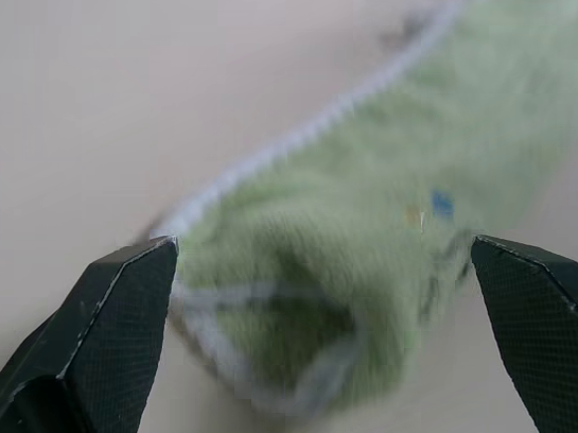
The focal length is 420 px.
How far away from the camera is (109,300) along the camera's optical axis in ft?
0.219

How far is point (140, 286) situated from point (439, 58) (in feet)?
0.802

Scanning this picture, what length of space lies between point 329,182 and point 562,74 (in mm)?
209

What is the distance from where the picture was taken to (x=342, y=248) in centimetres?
11.7

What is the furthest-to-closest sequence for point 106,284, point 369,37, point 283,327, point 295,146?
point 369,37, point 295,146, point 283,327, point 106,284

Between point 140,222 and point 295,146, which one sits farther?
point 295,146

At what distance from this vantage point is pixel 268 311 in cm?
12.1

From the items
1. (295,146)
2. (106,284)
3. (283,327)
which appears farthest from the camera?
(295,146)

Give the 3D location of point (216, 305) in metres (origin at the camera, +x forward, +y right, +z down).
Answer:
(0.122, -0.021, 0.026)

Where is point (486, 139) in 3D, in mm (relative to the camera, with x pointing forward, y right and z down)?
(219, 103, -40)

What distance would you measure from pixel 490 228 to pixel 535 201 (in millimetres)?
39

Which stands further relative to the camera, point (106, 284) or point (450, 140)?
point (450, 140)

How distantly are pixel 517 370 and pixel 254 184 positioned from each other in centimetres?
10.9

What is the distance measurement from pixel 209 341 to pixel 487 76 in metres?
0.236

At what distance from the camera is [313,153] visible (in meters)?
0.188

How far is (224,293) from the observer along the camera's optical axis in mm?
122

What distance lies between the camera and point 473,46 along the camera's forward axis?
0.906ft

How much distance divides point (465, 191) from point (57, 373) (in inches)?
6.85

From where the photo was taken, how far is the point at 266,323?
0.121m

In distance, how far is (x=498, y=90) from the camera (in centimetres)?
25.2

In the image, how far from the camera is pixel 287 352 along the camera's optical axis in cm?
12.0

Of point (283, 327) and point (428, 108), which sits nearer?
point (283, 327)

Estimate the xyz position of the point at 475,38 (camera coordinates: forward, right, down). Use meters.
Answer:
(0.282, 0.127, -0.121)
